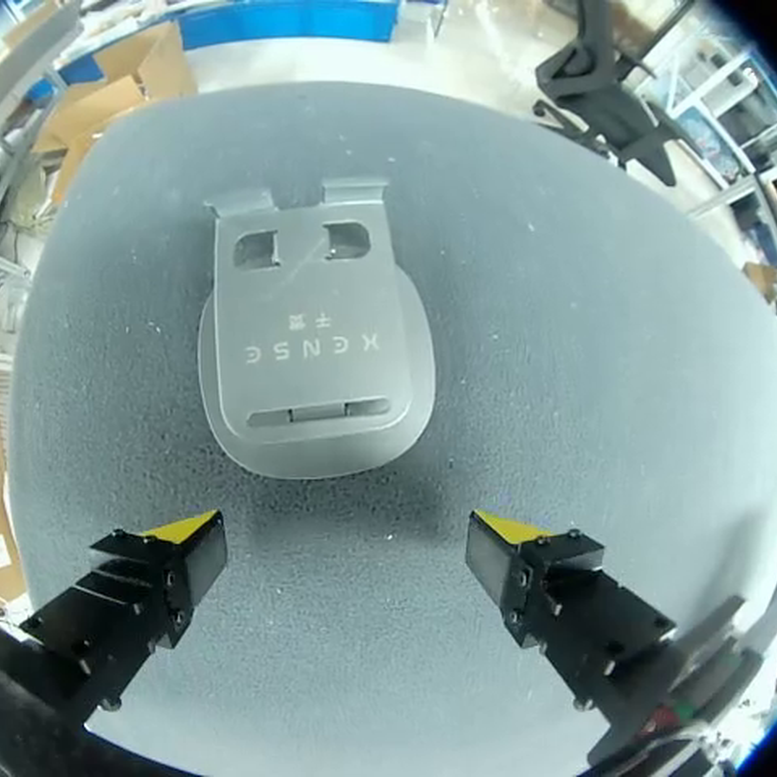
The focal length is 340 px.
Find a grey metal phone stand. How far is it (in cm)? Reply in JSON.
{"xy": [316, 347], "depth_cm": 10.0}
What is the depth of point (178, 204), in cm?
12.0
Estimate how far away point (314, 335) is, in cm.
10.1
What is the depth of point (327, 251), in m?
0.102
